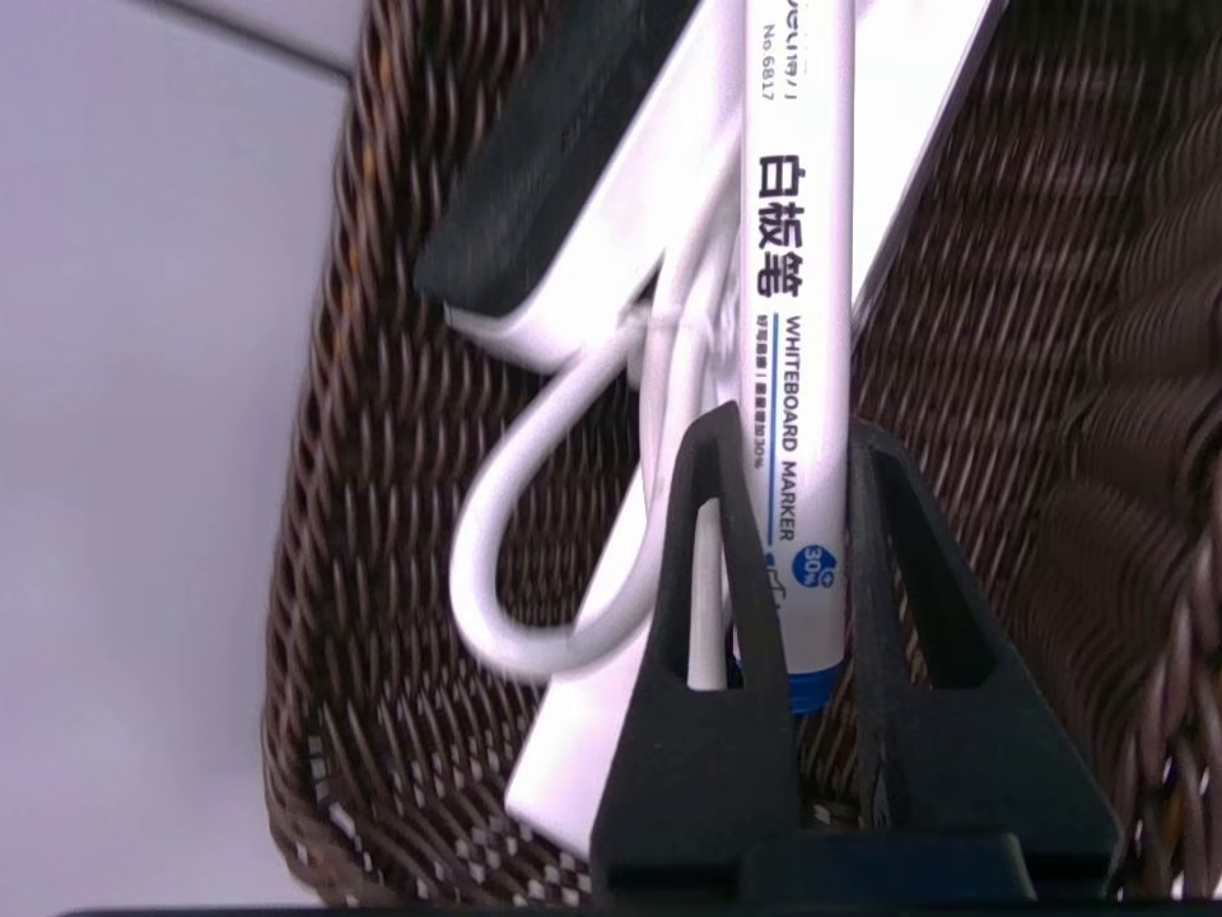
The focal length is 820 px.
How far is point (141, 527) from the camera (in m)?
0.175
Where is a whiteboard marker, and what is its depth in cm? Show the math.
Location: (801, 319)
Opposite edges: (749, 356), (849, 357)
Span in the image = sqrt((849 - 749)^2 + (357 - 356)^2) = 100 px
True span: about 1.5 cm
Distance from the camera = focal length * true span / span in the image = 820 * 1.5 / 100 = 12.3 cm
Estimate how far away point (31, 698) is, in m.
0.166
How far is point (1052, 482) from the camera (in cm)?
21.1
